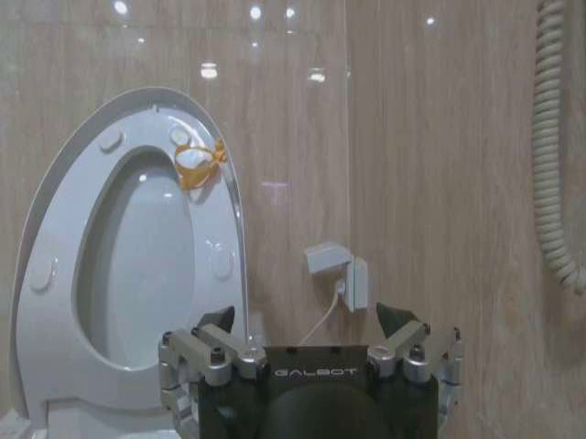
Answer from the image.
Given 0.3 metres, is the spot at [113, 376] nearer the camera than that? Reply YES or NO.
NO
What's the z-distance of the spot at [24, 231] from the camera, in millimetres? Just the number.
494
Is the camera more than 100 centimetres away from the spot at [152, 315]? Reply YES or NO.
NO
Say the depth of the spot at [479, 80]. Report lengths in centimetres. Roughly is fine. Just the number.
36
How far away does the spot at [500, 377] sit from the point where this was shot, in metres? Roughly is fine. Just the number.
0.34
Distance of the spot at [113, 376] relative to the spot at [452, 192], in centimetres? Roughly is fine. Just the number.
56
